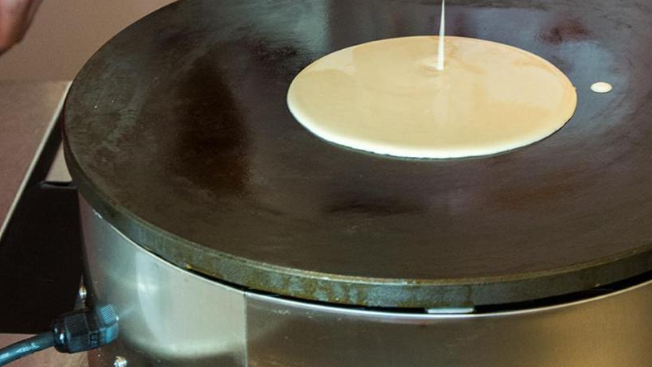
1. What's farther from the viewpoint: the round black griddle at (x=424, y=217) or the pale batter on griddle at (x=432, y=97)?
pale batter on griddle
2. What's the depth to the spot at (x=248, y=272) in mm?
777
3. So how far is the pale batter on griddle at (x=432, y=97) from the round black griddle at (x=424, y=217) in mm?
137
4. Tell me the distance from the viewpoint to the spot at (x=413, y=164). In mm, please.
867
